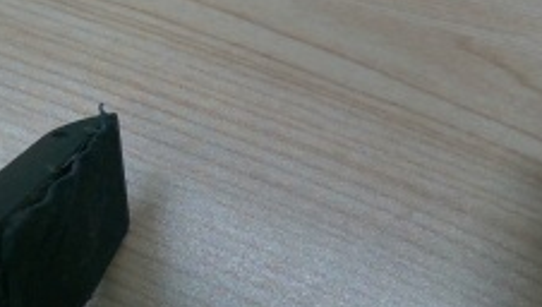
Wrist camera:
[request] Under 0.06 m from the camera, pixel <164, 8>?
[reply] no
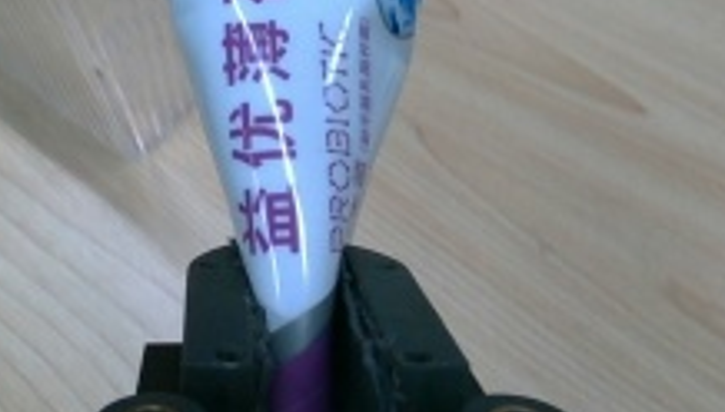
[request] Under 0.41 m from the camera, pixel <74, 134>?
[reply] yes
